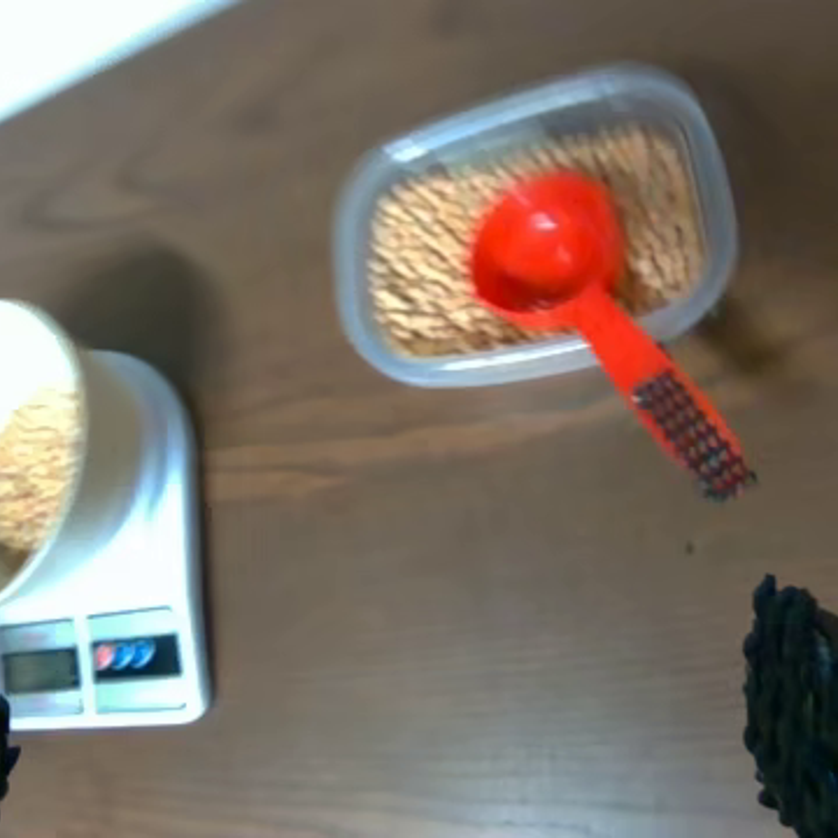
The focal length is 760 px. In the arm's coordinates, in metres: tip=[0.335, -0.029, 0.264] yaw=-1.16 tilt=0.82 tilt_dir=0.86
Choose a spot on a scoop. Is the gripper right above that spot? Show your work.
Scoop: at (548, 245)
Spot straight below the gripper: (610, 657)
Gap right in the image ≈ -0.003 m
Gap up in the image ≈ 0.168 m
Image right, in the arm's axes = (cos(yaw), sin(yaw)) = (cos(-1.16), sin(-1.16)) = (0.399, -0.917)
Image up, in the arm's axes = (-sin(yaw), cos(yaw)) = (0.917, 0.399)
Move = gap right * image right + gap up * image up = -0.003 * (0.399, -0.917) + 0.168 * (0.917, 0.399) = (0.153, 0.070) m
New position = tip + move = (0.335, -0.029) + (0.153, 0.070) = (0.488, 0.041) m
Distance to move = sqrt(0.153^2 + 0.070^2) = 0.168 m
Lined up (within 0.02 m)? 0.168 >= 0.02, so no
